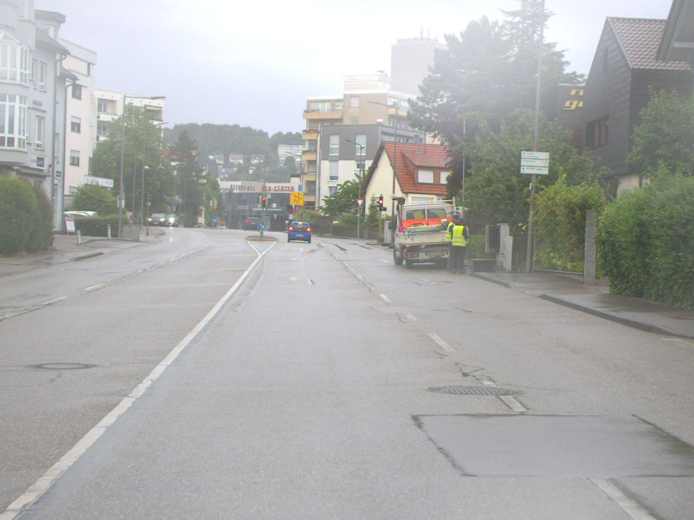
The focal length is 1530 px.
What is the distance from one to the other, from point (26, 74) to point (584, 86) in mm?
25248

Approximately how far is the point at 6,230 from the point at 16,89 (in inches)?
596

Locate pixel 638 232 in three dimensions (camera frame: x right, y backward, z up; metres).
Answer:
(5.50, -28.86, 0.52)

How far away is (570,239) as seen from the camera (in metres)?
41.0

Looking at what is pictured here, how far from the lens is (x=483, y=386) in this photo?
49.5ft

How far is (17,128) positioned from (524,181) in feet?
94.6

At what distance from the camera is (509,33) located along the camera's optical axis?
71205 millimetres

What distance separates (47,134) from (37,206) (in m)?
21.9

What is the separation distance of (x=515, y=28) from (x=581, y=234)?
3064 centimetres

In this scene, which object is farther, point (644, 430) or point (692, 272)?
point (692, 272)

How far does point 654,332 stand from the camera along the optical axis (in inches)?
865

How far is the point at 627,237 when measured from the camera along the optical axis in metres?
30.2

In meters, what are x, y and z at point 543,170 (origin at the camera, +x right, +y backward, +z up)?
(5.72, -44.47, 2.57)

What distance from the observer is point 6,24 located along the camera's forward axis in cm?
6978

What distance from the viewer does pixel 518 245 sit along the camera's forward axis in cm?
4926

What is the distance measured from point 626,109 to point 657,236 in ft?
97.3

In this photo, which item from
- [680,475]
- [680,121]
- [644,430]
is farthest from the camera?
[680,121]

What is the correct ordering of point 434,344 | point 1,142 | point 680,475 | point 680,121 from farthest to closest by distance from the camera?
1. point 1,142
2. point 680,121
3. point 434,344
4. point 680,475

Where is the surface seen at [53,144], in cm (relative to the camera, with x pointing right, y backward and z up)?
(-1506, -7896, 591)

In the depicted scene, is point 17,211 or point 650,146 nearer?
point 650,146

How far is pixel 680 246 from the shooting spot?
27.0m

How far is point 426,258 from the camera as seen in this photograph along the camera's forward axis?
5100 centimetres

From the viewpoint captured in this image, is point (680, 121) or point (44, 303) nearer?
point (44, 303)
